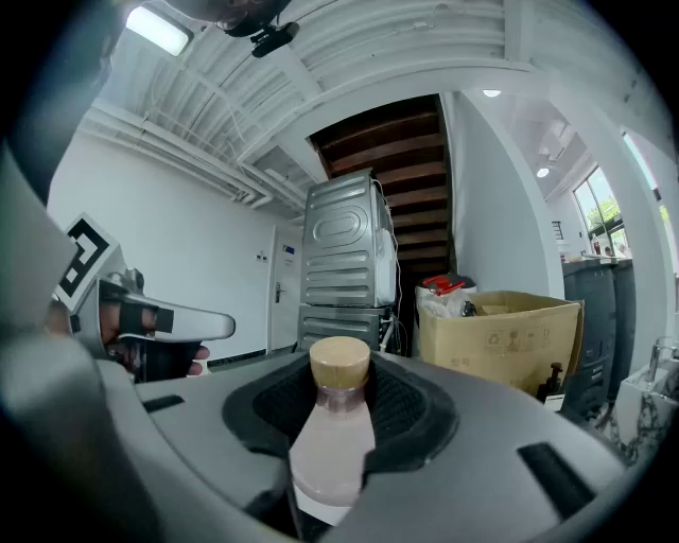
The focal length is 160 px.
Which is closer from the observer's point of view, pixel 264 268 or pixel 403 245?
pixel 403 245

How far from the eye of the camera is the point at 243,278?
2072mm

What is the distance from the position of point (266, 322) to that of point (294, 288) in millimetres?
827

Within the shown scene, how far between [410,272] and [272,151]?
251.0 cm

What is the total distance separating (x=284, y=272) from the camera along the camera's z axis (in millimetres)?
2773

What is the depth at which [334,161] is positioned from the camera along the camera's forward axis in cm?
159.8

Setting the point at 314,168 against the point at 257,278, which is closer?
the point at 314,168

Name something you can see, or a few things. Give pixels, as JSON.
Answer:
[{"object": "pale bottle", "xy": [332, 447]}]

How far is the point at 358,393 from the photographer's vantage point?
0.079 metres

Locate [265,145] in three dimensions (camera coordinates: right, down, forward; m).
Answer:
(-0.785, -1.296, 1.320)

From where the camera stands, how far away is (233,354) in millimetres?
1793

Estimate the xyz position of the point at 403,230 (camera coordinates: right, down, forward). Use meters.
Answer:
(0.802, -0.523, 1.972)

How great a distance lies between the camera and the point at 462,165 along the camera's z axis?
1.185 meters

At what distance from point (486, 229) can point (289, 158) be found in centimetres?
225.1

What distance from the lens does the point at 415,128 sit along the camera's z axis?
1121mm

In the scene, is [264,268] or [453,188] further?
[264,268]

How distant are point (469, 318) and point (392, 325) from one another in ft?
1.570

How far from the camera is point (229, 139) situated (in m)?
1.291
